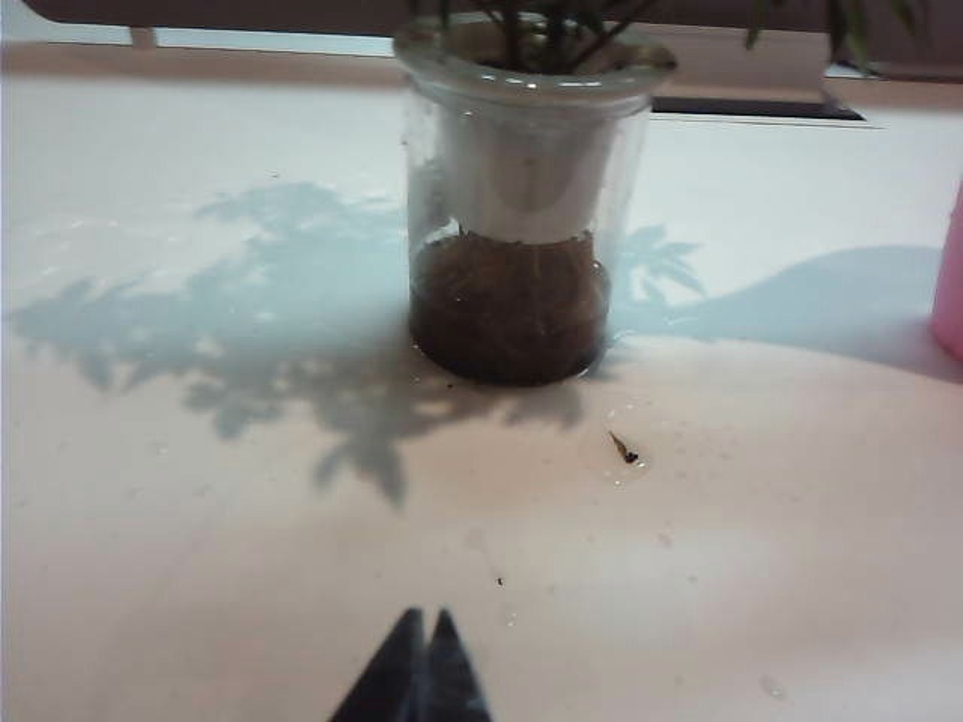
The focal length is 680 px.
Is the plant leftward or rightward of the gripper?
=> Right.
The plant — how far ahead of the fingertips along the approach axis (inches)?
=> 9.2 in.
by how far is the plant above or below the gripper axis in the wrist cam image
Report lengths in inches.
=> 2.4 in up.
